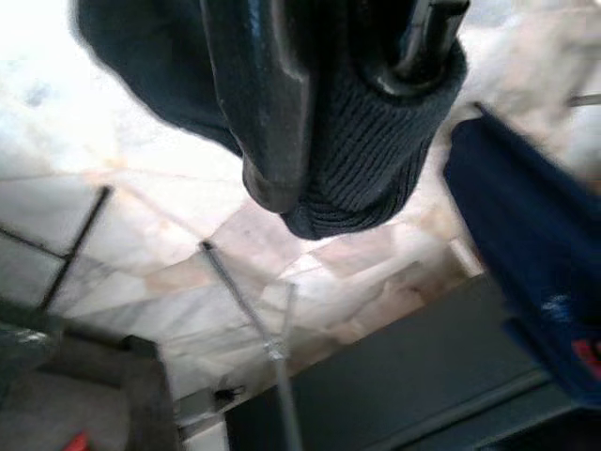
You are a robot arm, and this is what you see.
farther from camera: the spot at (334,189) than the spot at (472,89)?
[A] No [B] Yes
A
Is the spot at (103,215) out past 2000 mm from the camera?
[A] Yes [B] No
B
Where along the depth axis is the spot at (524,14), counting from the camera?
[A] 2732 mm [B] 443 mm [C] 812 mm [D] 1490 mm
C
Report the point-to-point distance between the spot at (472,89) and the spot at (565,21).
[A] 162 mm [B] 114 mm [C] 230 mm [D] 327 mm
C
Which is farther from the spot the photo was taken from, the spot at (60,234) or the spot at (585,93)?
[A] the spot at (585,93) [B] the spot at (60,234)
A
